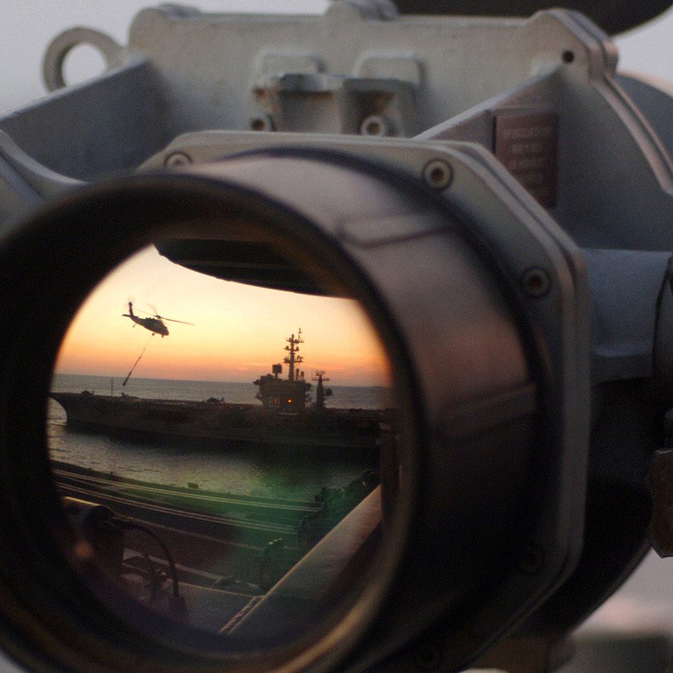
Measure the width of the binocular lens at (218, 440) from the image. Use centimetres. No need to be exact. Format: JSON
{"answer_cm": 13}
Let me know the depth of the binocular lens at (218, 440). Use centimetres. No need to be exact. Format: JSON
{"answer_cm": 103}
please estimate depth for the black lens barrel at (433, 440)
Use centimetres. No need to be exact. Format: JSON
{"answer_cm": 92}
From the lens rim at (111, 636), how far is the binocular lens at (218, 440)? Use centimetres. No need to be exact. Format: JSON
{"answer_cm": 7}
